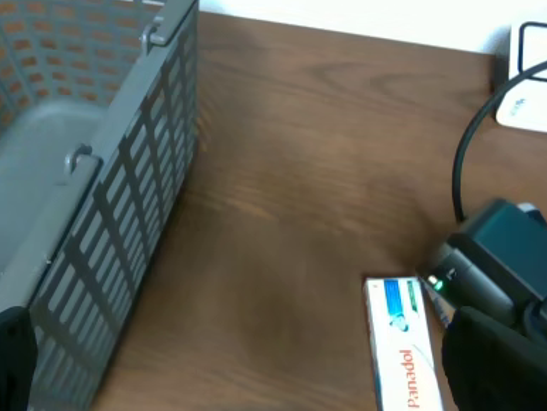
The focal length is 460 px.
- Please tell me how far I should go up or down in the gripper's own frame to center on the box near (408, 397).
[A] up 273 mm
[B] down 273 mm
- B
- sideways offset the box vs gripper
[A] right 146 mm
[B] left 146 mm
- A
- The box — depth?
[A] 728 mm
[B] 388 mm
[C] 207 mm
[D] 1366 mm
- B
